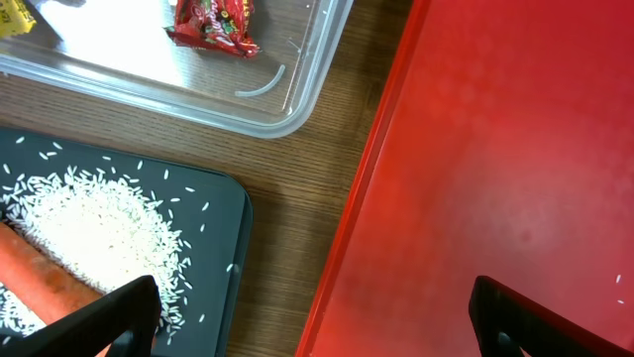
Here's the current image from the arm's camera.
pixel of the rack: rack not visible
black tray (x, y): (223,198)
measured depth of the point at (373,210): 9.4 in
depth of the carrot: 8.2 in
